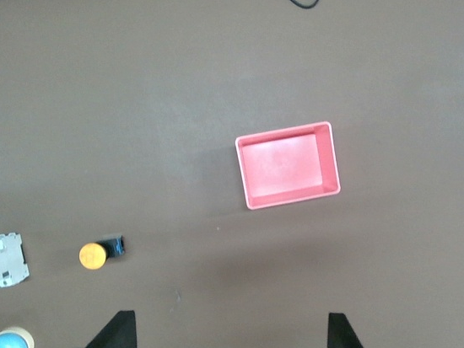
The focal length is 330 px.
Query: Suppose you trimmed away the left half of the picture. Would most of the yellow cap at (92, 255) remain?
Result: No
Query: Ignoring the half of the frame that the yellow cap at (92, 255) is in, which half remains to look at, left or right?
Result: Right
